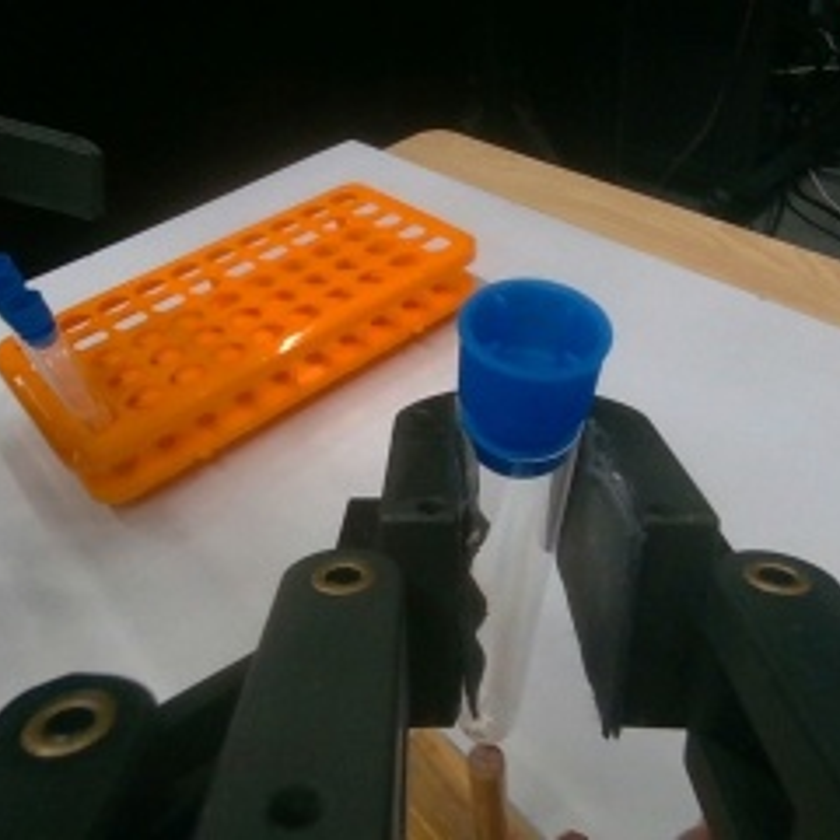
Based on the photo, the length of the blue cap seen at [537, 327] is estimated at two centimetres.
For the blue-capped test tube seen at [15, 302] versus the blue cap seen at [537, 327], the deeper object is the blue-capped test tube.
